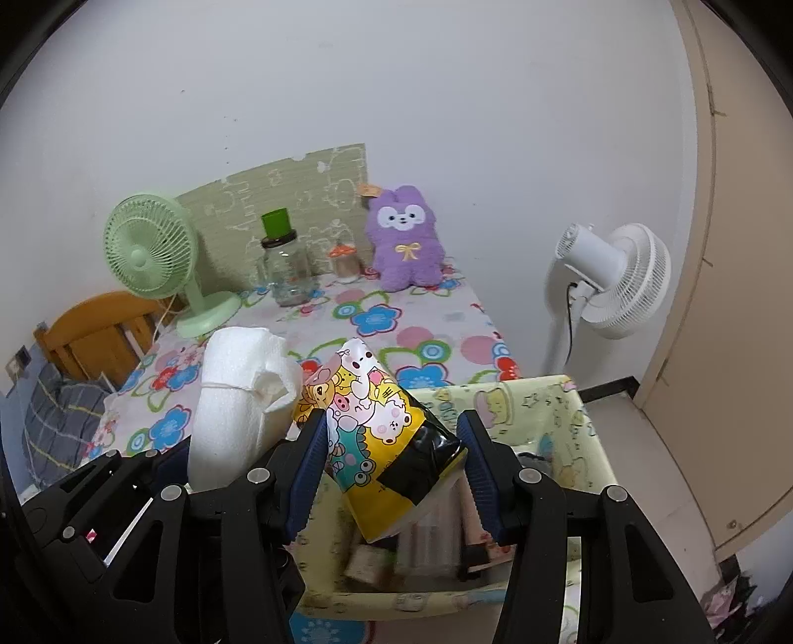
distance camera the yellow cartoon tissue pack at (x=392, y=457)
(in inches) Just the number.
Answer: 4.1
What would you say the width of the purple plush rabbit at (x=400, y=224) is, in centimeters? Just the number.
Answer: 12.2
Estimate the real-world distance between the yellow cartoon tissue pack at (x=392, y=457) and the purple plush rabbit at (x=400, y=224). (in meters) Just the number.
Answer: 0.509
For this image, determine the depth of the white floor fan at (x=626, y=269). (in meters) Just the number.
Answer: 0.509
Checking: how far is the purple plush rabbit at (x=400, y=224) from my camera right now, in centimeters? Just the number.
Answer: 54.4
